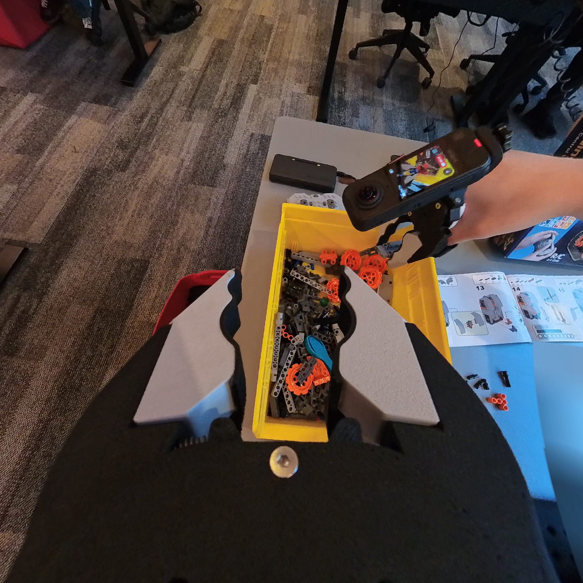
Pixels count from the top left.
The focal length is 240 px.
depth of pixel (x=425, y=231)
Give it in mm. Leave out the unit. 260
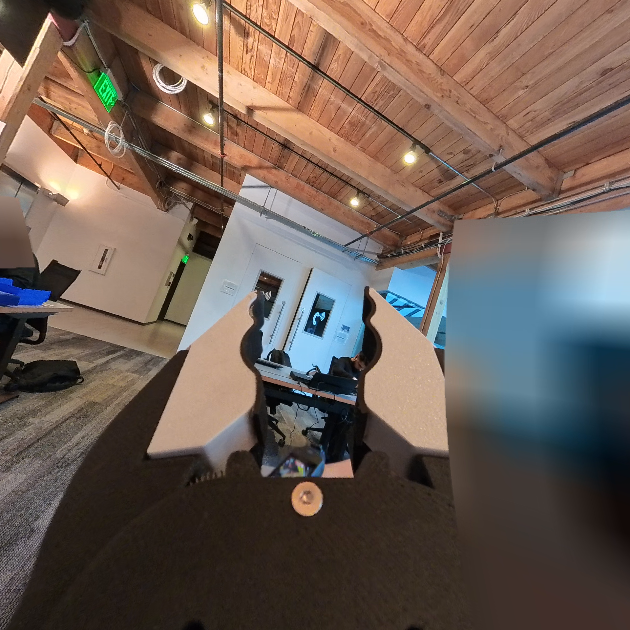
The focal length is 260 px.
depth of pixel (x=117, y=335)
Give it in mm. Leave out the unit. 4756
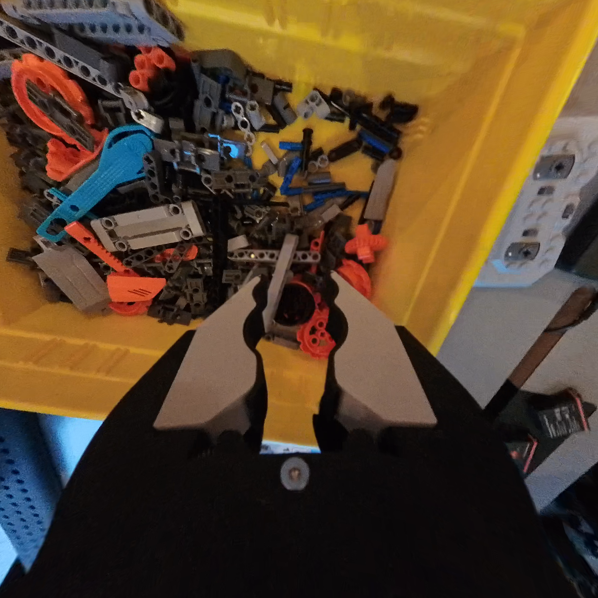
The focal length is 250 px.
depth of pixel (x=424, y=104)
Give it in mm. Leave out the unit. 149
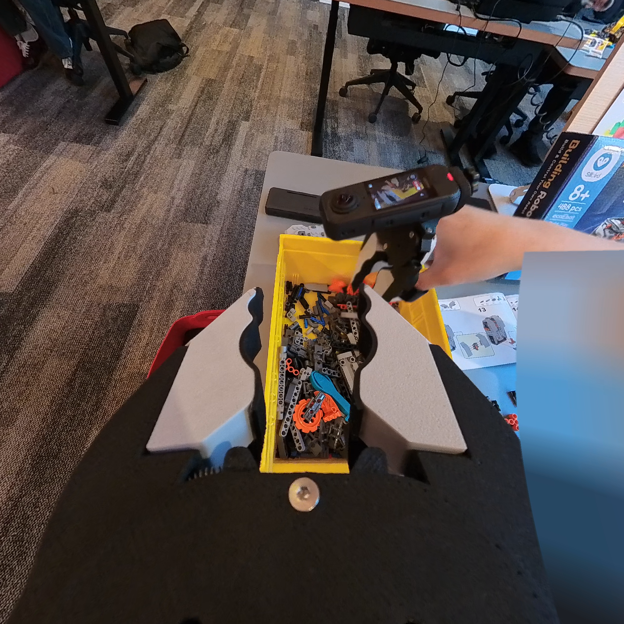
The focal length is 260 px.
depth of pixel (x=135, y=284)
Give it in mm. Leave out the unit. 1177
